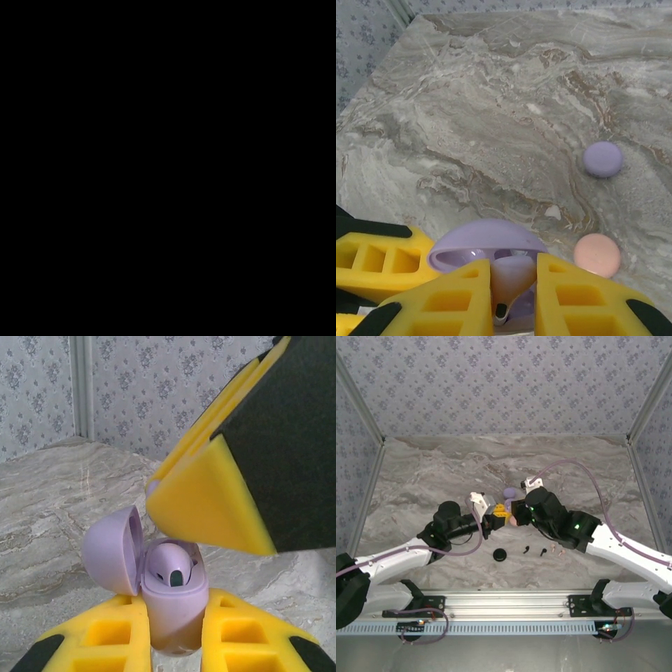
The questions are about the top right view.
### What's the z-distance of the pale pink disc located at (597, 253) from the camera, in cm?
29.2

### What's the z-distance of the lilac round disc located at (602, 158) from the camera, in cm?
34.5

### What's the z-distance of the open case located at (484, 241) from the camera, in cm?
9.7

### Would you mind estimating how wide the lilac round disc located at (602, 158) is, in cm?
4.9

